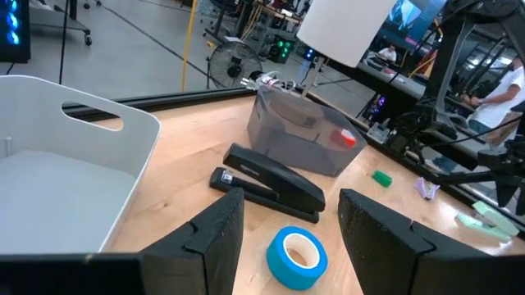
Which is it in the photo: is the black stapler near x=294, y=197 up or down from the blue tape roll?
up

Given a maximum jaw aperture of 32 mm, is the blue tape roll too wide to be grasped between the jaws?
yes

